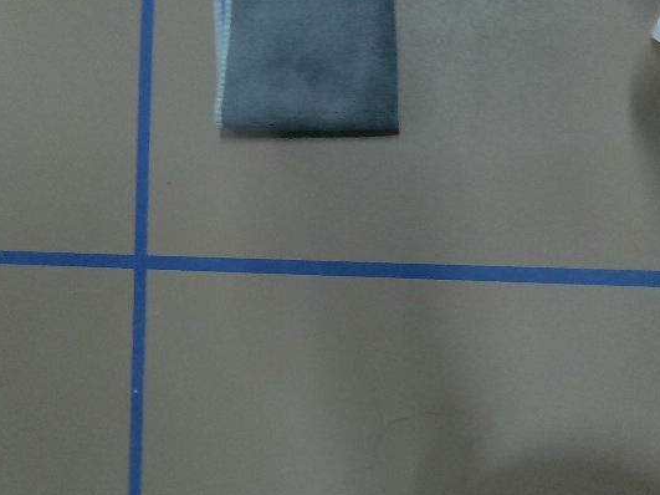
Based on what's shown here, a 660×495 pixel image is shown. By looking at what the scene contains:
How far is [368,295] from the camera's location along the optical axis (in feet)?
1.256

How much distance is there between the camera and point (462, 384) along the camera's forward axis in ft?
1.213

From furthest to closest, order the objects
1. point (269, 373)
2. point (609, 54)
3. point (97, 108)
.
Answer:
1. point (97, 108)
2. point (269, 373)
3. point (609, 54)

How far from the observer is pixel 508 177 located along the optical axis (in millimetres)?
363

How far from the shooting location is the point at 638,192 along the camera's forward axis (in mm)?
347

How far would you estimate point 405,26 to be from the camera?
377 mm

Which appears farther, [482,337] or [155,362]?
[155,362]

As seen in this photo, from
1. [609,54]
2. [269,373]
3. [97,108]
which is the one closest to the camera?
[609,54]

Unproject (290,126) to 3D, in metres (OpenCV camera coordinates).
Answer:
(-0.027, -0.081, 0.387)

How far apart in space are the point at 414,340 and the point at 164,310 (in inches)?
7.02

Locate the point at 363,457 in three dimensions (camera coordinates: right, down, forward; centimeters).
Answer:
(2.3, 14.0, 38.4)

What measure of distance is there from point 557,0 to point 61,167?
1.188ft

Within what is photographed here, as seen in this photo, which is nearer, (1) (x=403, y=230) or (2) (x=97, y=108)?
(1) (x=403, y=230)

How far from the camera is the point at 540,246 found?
0.360 metres

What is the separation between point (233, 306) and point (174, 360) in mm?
59

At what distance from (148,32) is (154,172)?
100 millimetres

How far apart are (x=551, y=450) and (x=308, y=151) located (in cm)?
25.0

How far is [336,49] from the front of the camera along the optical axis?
14.89 inches

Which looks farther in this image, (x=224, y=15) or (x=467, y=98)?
(x=224, y=15)

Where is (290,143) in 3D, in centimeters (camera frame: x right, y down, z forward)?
(-2.7, -7.1, 39.4)

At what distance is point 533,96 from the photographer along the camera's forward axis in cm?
36.0

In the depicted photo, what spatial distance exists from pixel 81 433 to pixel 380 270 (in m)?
0.253

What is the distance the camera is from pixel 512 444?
363 millimetres
